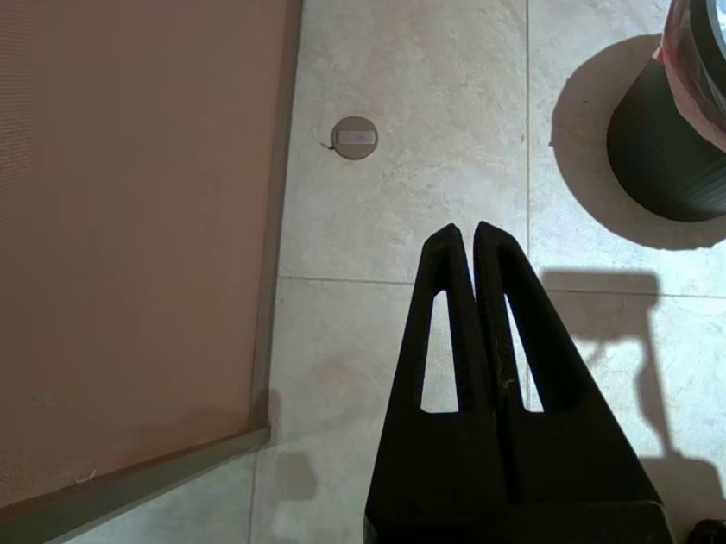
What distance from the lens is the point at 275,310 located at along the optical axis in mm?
674

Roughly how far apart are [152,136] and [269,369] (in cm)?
33.4

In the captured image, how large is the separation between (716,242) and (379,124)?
1.475 ft

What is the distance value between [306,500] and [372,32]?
59.1 cm

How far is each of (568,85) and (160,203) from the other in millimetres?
554

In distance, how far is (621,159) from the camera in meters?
0.66

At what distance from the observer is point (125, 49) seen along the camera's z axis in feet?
1.26

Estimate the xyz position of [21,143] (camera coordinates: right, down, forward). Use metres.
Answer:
(-0.195, -0.074, 0.340)

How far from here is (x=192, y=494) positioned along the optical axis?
64.8 centimetres

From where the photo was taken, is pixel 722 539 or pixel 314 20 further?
pixel 314 20

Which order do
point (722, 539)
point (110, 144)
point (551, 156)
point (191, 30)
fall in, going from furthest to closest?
point (551, 156), point (722, 539), point (191, 30), point (110, 144)

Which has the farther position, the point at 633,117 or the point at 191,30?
the point at 633,117

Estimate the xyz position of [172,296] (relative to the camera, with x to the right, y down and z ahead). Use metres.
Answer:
(-0.141, 0.018, 0.434)

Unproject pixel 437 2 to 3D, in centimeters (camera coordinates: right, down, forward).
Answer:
(10.1, -36.7, 75.2)

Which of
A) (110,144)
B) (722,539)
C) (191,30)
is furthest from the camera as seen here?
(722,539)

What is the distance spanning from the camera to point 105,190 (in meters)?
0.36

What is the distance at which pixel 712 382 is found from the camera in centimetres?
62.7

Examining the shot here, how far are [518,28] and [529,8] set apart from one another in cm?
3.6

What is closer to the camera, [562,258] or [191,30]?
[191,30]

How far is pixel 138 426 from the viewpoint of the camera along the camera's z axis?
1.316ft

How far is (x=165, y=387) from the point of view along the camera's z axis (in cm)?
43.0

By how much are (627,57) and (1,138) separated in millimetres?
711

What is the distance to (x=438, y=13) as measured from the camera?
0.75 meters
